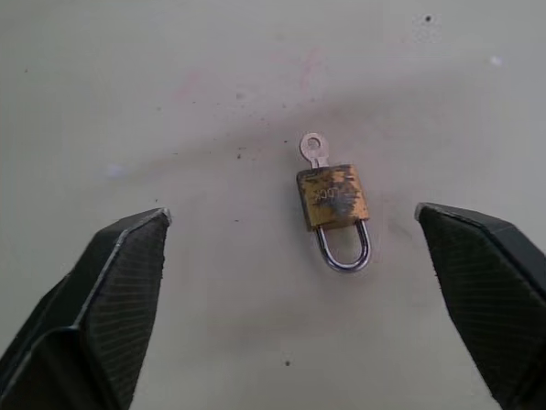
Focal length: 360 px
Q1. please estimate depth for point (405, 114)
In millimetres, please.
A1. 159 millimeters

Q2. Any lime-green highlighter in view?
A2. nope

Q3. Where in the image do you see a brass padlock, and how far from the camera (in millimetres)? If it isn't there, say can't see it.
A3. (332, 197), 138 millimeters

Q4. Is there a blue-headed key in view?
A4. nope

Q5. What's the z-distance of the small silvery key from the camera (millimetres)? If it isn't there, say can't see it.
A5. 151 millimeters

